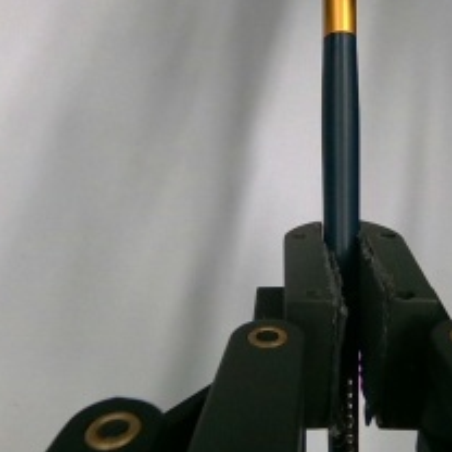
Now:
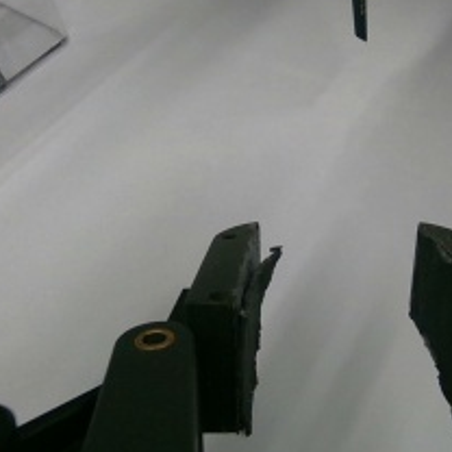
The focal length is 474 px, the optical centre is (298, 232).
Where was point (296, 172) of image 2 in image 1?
[124, 226]
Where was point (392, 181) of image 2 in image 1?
[230, 201]
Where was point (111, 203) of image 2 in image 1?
out of view
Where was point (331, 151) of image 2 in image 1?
[156, 186]
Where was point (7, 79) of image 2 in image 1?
out of view
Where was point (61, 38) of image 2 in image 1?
out of view
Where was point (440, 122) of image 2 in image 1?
[267, 110]
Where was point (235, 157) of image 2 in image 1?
[50, 231]
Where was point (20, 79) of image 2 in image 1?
out of view
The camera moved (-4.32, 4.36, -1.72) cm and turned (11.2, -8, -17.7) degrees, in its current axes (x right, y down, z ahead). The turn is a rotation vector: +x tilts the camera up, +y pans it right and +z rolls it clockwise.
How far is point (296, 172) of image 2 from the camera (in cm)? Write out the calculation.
Same point in image 1: (124, 226)
Lens distortion: small
With the camera's turn undone = (124, 226) rotated by (-11.2, 8, 17.7) degrees = (190, 275)
Shift in x = 190 - 296 = -106 px
Pixels from centre = 190 - 298 = -108 px
Depth = (focal length · move right - pixels from centre · move ahead) / shift = (474 · (-4.32) - (-108) · (-1.72)) / (-106) = (-2047.68 - 185.76) / (-106) = -2233.44 / (-106) = 21.1 cm
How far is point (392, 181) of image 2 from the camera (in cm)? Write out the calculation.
Same point in image 1: (230, 201)
Lens distortion: small
With the camera's turn undone = (230, 201) rotated by (-11.2, 8, 17.7) degrees = (294, 284)
Shift in y = 284 - 181 = 103 px
Pixels from centre = 284 - 232 = 52 px
Depth = (focal length · move down - pixels from centre · move ahead) / shift = (474 · 4.36 - 52 · (-1.72)) / 103 = (2066.64 - (-89.44)) / 103 = 2156.08 / 103 = 20.9 cm
